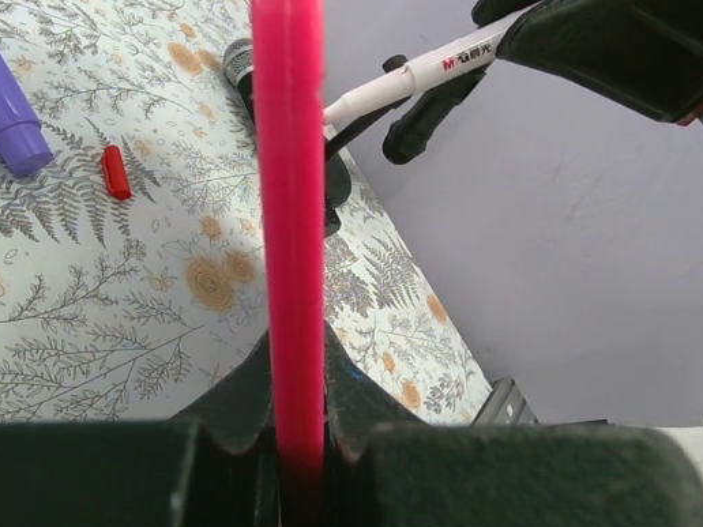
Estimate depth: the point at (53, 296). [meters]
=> Approx. 0.283 m
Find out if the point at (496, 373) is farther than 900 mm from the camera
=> Nope
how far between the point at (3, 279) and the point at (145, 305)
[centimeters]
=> Approx. 8.4 cm
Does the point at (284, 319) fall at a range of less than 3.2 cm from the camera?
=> Nope
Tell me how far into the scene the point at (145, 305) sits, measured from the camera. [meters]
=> Approx. 0.329 m
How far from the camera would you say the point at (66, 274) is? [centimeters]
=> Approx. 29.6 cm
